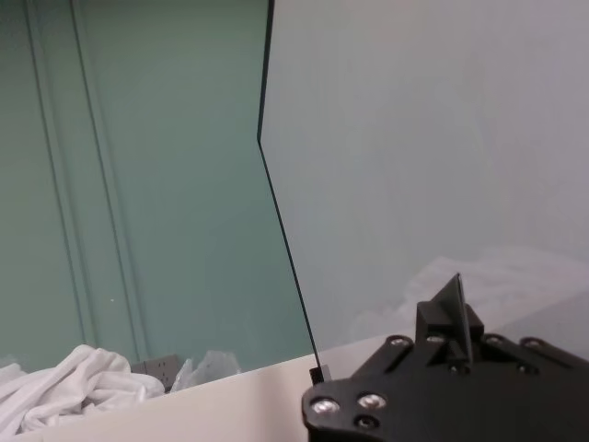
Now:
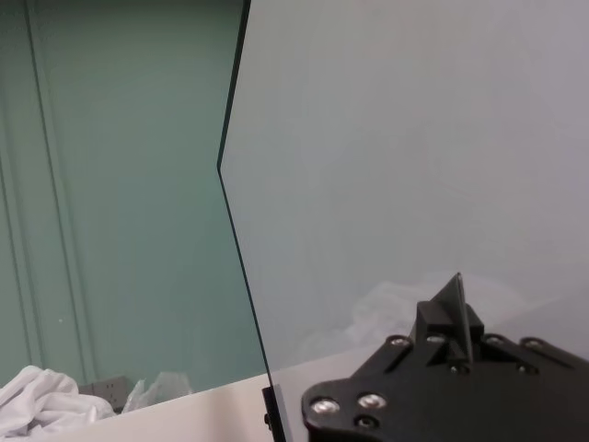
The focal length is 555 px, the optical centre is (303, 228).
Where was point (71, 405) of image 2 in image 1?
[122, 384]
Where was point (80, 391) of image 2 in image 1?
[132, 370]
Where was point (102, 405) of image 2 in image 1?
[153, 384]
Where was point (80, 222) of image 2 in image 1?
[128, 202]
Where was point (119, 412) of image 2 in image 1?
[168, 391]
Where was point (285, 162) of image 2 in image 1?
[325, 125]
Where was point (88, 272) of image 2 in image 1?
[137, 251]
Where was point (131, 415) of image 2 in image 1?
[178, 395]
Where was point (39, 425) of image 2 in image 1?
[92, 404]
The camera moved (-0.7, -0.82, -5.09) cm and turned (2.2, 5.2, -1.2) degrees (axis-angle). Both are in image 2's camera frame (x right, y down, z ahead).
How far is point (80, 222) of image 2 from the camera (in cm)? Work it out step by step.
In image 1: (128, 202)
Lens distortion: small
Without the rotation = (128, 202) rotated by (-2.2, -5.2, 1.2) degrees = (71, 219)
Shift in x = 71 − 80 = -9 px, too small to triangulate
Depth by eye ≈ 165.0 cm
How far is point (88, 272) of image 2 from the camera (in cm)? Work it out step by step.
In image 1: (137, 251)
Lens distortion: small
Without the rotation = (137, 251) rotated by (-2.2, -5.2, 1.2) degrees = (79, 269)
Shift in x = 79 − 88 = -9 px, too small to triangulate
Depth by eye ≈ 161.5 cm
